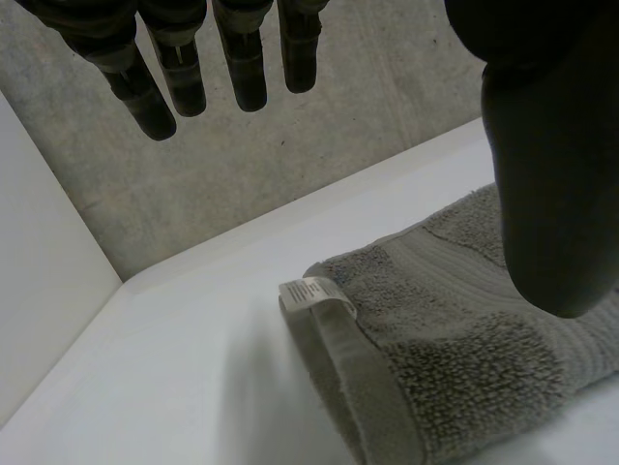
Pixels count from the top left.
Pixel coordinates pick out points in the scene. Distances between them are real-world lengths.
Say how far point (109, 107) is from point (258, 447). 0.591 m.
How much distance separates the camera from point (258, 447)? 0.180 m.
what depth is point (82, 266) at 0.556 m.
Distance from camera: which is greater, point (60, 307) or point (109, 107)? Point (109, 107).
